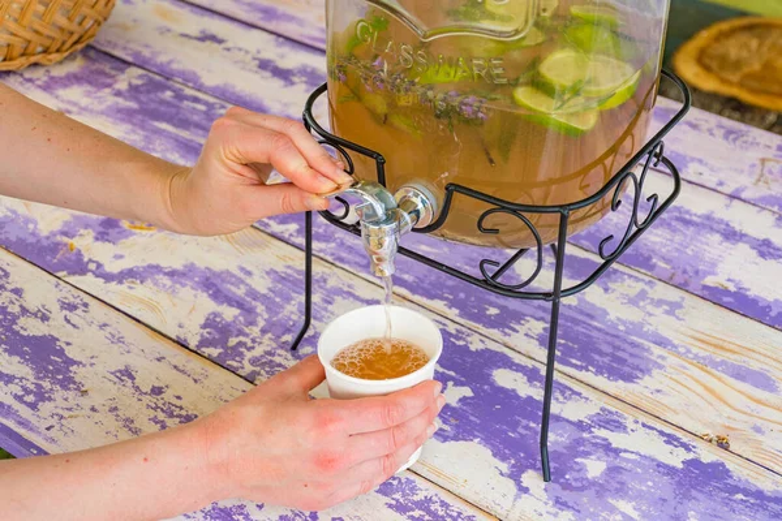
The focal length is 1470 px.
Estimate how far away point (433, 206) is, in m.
0.90
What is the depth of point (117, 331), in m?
1.06
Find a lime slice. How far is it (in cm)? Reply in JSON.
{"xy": [551, 115], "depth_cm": 85.2}
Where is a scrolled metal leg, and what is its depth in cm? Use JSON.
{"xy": [551, 347], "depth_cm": 92.6}
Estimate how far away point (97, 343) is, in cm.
105.4
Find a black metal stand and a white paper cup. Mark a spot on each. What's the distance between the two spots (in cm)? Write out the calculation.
Black metal stand: pixel (519, 211), depth: about 87.7 cm
White paper cup: pixel (376, 330), depth: about 94.4 cm
Gap across the image: about 11.4 cm
Depth gap = 94.4 - 87.7 = 6.7 cm
Distance = sqrt(gap across the image^2 + depth gap^2) = sqrt(11.4^2 + 6.7^2) = 13.2 cm
